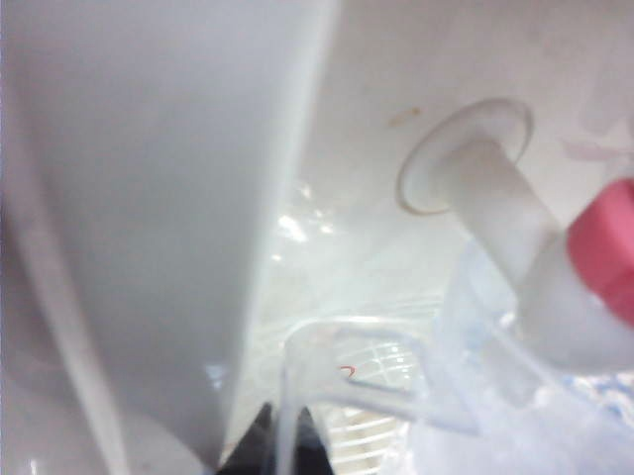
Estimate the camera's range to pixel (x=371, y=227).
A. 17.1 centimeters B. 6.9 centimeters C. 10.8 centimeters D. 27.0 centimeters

C.

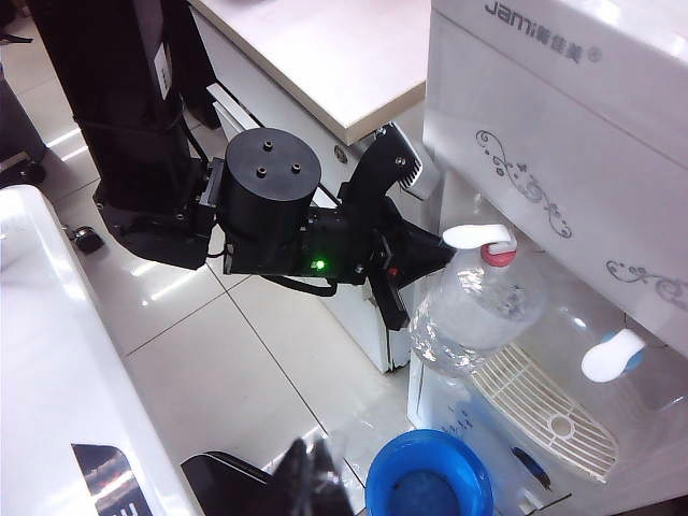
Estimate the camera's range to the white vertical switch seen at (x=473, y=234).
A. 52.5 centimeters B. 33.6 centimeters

B.

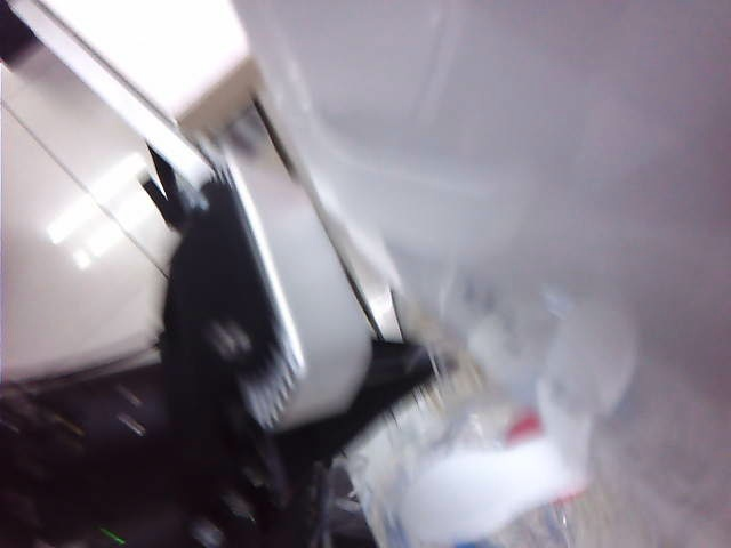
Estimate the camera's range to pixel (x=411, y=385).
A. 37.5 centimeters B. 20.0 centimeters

B.

